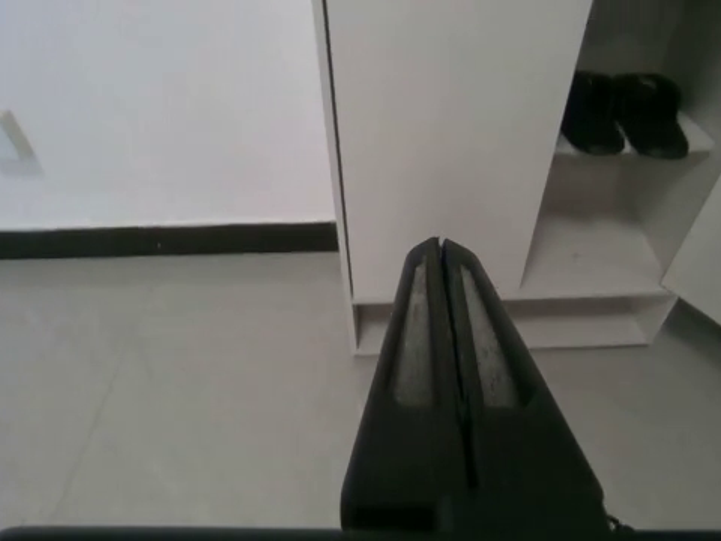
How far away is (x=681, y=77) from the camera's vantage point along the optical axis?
641 mm

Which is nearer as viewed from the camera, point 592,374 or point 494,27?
point 494,27

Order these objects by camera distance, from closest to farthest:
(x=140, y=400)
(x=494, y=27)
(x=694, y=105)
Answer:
(x=494, y=27) → (x=694, y=105) → (x=140, y=400)

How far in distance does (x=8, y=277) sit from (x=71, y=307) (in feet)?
0.534

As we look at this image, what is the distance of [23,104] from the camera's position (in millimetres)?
766

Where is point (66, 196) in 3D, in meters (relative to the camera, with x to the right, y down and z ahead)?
(-0.496, -0.126, 0.877)

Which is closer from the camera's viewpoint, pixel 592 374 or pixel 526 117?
pixel 526 117

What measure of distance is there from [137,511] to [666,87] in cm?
86.3

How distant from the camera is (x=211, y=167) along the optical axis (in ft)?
2.728

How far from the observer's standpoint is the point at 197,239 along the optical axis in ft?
3.049

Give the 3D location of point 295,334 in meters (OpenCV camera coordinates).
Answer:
(-0.105, 0.104, 0.818)

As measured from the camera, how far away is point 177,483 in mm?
659

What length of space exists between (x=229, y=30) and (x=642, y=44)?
57.7 centimetres

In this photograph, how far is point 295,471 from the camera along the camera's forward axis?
65.9 centimetres

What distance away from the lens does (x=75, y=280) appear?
92.7cm

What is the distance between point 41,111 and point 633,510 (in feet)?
3.274

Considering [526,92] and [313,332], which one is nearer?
[526,92]

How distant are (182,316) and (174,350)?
69 mm

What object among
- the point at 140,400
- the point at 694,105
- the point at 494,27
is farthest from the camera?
the point at 140,400

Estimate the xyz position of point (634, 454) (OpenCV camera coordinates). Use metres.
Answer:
(0.378, 0.255, 0.647)

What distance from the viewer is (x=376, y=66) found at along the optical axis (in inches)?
17.54

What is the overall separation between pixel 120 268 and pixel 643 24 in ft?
3.087

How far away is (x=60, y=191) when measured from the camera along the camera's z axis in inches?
34.26
